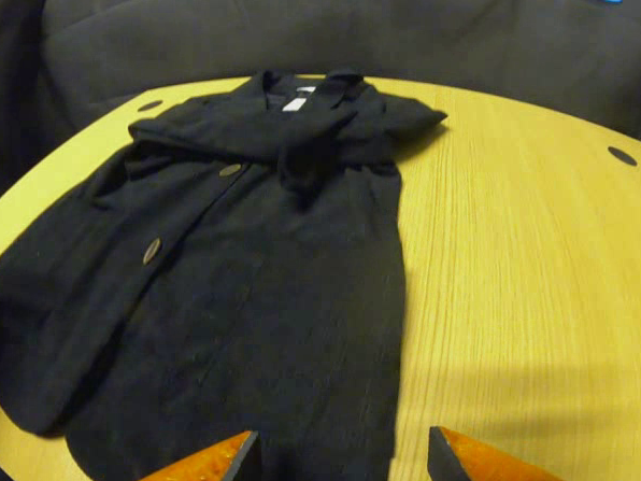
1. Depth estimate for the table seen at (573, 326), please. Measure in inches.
About 7.5 in from the camera.
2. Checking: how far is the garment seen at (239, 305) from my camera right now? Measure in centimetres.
Estimated at 21.3 cm.
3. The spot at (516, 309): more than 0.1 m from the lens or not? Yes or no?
Yes.
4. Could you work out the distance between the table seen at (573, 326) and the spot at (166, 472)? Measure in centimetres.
Approximately 25.2 cm.
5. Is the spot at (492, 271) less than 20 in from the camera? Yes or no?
Yes.
